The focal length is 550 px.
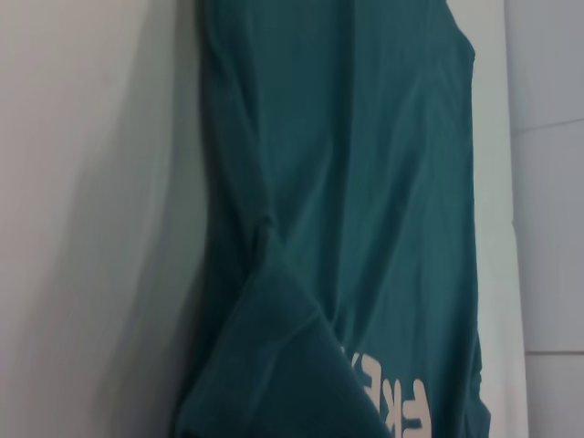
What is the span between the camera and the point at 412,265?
18.45 inches

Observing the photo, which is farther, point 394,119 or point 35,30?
point 394,119

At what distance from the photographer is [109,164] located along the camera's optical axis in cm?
20.5

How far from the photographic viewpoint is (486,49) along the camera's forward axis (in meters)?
0.89

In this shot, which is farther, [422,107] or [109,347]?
[422,107]

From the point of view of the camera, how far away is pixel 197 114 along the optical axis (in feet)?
0.83

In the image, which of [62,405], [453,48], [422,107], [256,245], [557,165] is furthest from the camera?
[557,165]

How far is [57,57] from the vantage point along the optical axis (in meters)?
0.19

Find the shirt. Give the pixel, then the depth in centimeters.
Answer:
(365, 182), 40.4 centimeters

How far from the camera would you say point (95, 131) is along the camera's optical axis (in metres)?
0.20

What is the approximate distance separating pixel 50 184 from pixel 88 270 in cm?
3.2

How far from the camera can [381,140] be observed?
443 millimetres

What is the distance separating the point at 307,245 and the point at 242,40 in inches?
4.49

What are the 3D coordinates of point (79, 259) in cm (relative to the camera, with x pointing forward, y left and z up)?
(19.0, 7.0, -1.2)

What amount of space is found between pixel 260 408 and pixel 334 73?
23.7cm

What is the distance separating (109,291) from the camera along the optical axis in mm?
199

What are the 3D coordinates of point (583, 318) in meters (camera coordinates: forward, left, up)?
(0.866, -0.458, -0.147)

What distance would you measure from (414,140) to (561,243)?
530mm
